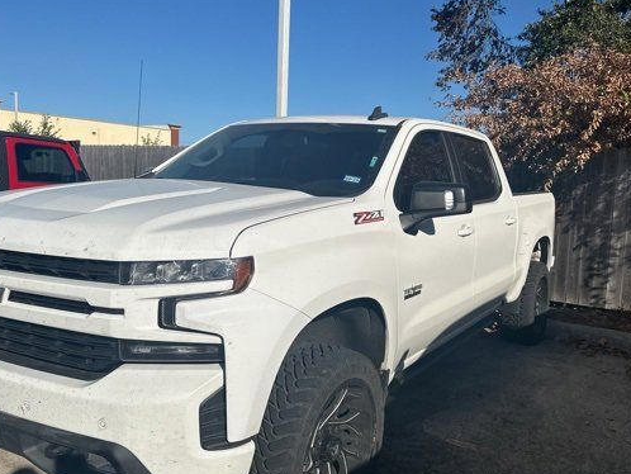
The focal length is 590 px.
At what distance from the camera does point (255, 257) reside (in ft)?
7.01

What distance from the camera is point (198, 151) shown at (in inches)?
157

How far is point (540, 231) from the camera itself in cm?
533

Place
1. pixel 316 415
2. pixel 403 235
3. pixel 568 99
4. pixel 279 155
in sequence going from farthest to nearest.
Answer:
pixel 568 99 > pixel 279 155 > pixel 403 235 > pixel 316 415

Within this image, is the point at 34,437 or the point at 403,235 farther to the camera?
the point at 403,235

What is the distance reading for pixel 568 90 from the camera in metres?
6.24

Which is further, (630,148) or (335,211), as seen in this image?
(630,148)

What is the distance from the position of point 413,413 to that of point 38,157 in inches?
225

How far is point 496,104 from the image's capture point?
735 centimetres

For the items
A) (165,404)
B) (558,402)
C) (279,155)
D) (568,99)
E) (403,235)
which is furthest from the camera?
(568,99)

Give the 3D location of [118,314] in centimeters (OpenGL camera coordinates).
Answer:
(-67, -26, -201)

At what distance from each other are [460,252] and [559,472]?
136cm

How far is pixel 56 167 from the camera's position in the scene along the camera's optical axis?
24.9ft

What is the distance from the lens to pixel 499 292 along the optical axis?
4567mm

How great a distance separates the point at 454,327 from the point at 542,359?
2030 millimetres

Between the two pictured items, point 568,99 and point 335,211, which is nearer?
point 335,211

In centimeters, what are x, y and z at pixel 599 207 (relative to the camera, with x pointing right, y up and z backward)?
(322, 34, -659)

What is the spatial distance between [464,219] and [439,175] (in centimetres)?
36

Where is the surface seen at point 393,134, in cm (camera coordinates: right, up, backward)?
(45, 59, -340)

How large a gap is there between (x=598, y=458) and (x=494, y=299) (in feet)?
4.49

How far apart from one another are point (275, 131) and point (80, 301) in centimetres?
205

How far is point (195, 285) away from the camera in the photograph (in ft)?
6.64

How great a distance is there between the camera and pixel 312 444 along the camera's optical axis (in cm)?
237
